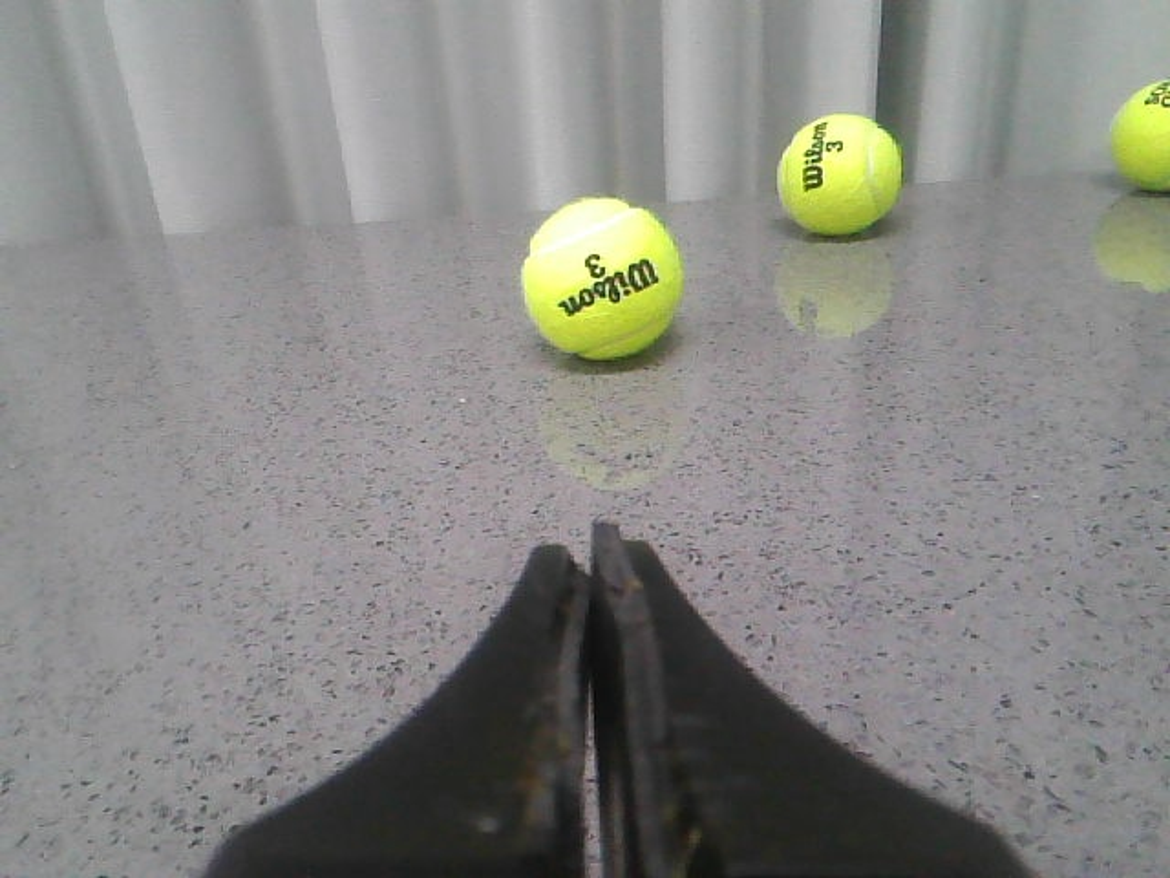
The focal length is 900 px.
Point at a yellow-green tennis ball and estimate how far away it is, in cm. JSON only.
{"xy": [602, 275], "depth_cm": 34.6}
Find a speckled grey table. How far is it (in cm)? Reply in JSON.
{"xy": [240, 551], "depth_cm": 27.1}
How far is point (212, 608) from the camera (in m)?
0.247
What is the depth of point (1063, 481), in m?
0.273
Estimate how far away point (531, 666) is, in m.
0.081
